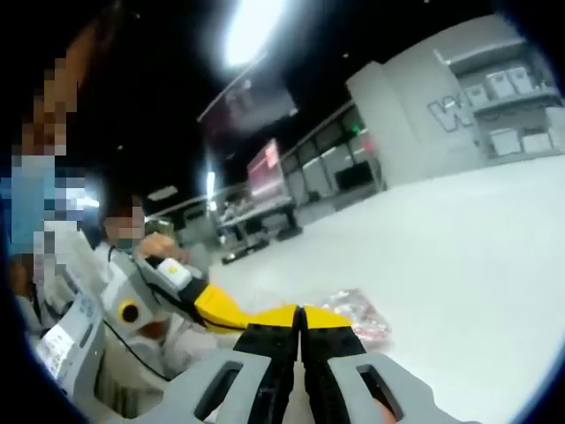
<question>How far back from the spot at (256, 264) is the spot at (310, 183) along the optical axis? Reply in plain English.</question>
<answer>Roughly 416.4 cm farther from the camera.</answer>
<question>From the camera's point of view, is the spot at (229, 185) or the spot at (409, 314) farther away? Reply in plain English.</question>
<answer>I'd go with the spot at (229, 185).</answer>
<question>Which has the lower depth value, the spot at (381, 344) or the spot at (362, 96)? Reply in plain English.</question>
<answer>That's the spot at (381, 344).</answer>
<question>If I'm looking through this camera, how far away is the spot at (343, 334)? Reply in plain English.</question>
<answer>Estimated at 7.4 cm.</answer>
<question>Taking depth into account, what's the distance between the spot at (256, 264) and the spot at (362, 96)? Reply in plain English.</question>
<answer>I'd say 310.3 cm.</answer>
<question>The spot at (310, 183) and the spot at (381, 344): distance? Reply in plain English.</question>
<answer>Around 463.5 cm.</answer>
